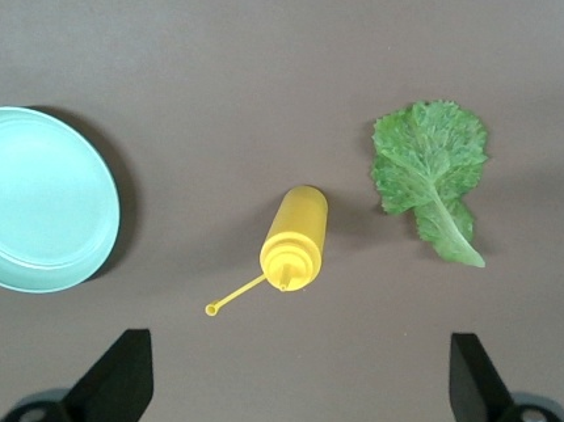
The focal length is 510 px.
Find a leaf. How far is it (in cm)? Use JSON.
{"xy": [430, 157], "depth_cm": 49.0}
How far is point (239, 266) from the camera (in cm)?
54.5
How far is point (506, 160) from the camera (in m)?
0.51
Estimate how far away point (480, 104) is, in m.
0.49
